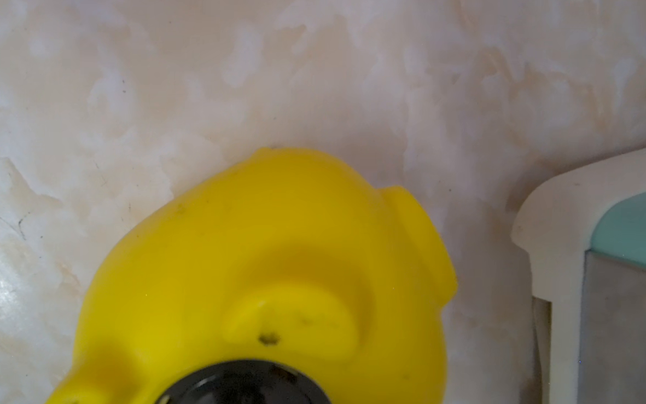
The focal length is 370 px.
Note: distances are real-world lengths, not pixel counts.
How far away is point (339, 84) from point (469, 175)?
0.09 meters

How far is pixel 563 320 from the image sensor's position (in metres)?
0.21

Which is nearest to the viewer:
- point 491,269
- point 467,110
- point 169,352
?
point 169,352

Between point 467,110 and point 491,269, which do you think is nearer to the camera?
point 467,110

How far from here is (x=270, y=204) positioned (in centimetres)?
9.3

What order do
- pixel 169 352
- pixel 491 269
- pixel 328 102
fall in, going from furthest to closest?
pixel 491 269, pixel 328 102, pixel 169 352

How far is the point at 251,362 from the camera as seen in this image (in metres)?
0.09

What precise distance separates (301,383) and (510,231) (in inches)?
7.14

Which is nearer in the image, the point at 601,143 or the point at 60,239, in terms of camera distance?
the point at 60,239

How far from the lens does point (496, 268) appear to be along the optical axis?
0.23 metres

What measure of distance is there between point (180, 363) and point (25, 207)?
11.4cm

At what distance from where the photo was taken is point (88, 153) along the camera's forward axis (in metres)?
0.14

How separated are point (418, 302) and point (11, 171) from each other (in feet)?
0.52

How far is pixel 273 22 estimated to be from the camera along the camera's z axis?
163 mm

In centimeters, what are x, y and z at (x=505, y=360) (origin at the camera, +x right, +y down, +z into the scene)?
(10.6, 8.9, 25.1)

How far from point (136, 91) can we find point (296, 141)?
7.5cm

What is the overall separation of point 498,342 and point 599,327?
0.06 m

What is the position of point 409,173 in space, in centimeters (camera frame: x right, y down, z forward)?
(4.1, -1.4, 20.3)

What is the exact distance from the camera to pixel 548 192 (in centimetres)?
21.2

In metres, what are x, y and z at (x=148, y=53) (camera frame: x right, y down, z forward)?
(-0.074, -0.059, 0.145)

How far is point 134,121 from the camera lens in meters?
0.15

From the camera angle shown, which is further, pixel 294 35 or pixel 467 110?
pixel 467 110

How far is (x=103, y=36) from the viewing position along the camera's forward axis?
0.448 ft
